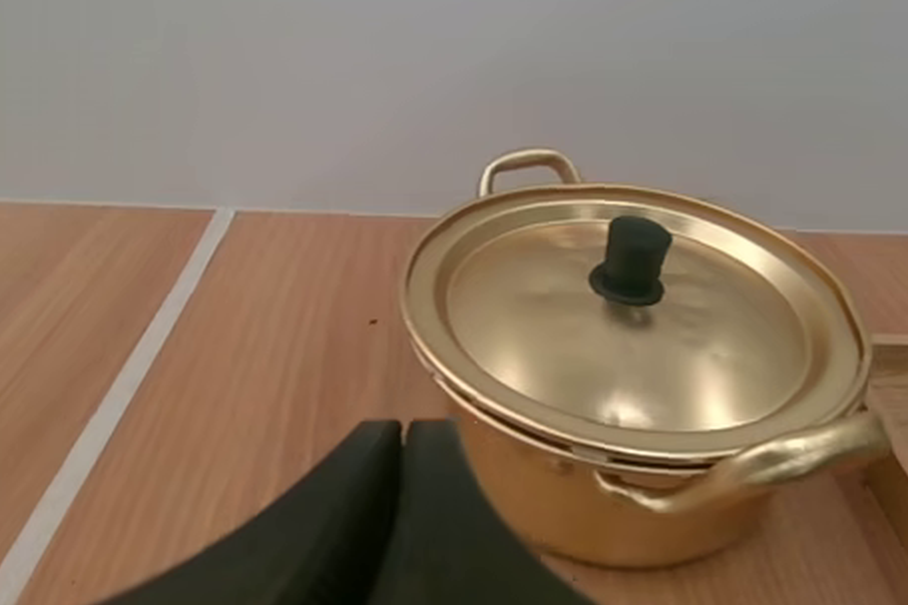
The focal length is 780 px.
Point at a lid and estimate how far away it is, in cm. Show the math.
Pixel: (625, 322)
Edges: (415, 251), (857, 400)
Apparent size = √((857 − 415)² + (400 − 251)²) = 466 px
Actual size ≈ 16.5 cm
Depth = focal length × actual size / apparent size = 780 × 16.5 / 466 = 27.6 cm
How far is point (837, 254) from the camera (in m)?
0.478
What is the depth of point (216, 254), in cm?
44.3
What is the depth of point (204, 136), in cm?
46.7
